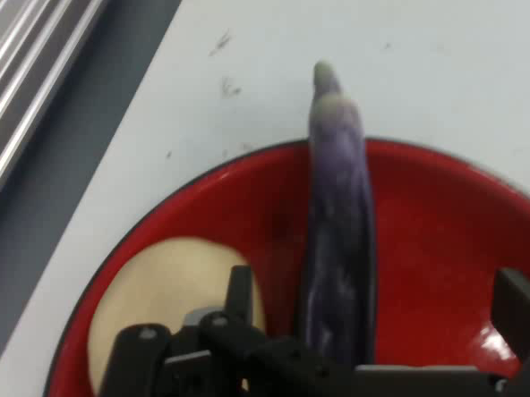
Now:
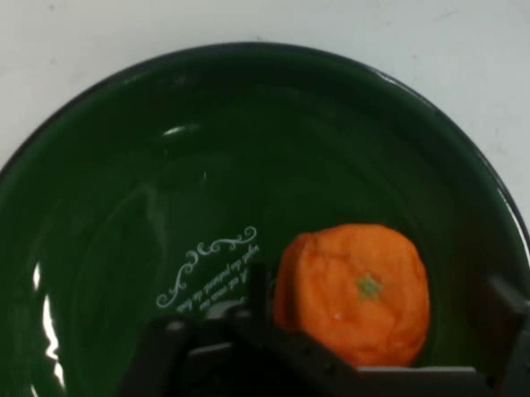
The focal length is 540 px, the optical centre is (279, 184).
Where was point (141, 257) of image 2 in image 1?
out of view
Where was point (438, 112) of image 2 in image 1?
out of view
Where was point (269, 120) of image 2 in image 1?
out of view
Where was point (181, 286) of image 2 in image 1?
out of view
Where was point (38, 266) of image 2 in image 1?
out of view
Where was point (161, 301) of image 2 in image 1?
out of view
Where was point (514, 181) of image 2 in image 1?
out of view
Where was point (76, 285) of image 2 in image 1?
out of view
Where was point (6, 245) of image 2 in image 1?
out of view
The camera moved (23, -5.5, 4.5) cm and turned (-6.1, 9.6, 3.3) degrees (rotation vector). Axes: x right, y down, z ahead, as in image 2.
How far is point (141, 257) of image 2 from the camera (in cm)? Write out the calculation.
Same point in image 1: out of view, so can't triangulate
Estimated depth ≈ 23.6 cm
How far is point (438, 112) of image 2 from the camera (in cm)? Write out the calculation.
Same point in image 1: out of view, so can't triangulate
Estimated depth ≈ 23.9 cm
